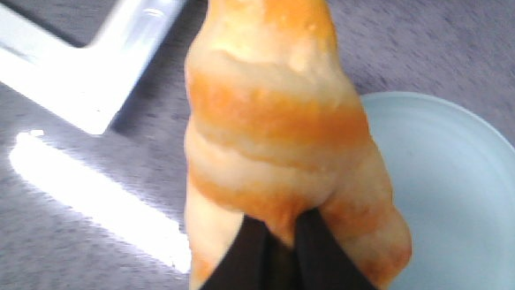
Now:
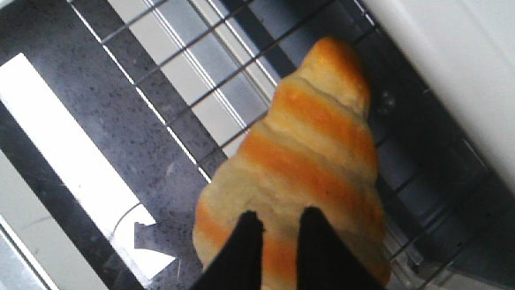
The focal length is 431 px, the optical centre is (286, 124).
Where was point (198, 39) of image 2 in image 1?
out of view
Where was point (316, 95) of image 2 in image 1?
moved
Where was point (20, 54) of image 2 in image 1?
out of view
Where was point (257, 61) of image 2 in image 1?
out of view
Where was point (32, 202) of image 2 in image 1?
out of view
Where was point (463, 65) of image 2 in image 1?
out of view
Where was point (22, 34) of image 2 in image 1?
out of view
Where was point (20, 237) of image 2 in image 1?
out of view
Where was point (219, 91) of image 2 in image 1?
out of view
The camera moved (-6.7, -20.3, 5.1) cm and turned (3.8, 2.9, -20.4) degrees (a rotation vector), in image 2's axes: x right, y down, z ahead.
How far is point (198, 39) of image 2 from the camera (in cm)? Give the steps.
Same point in image 1: out of view, so can't triangulate
Depth by eye ~ 23.7 cm
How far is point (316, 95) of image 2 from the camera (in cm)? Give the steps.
Same point in image 1: it moved, so can't triangulate
Depth by eye ~ 17.2 cm
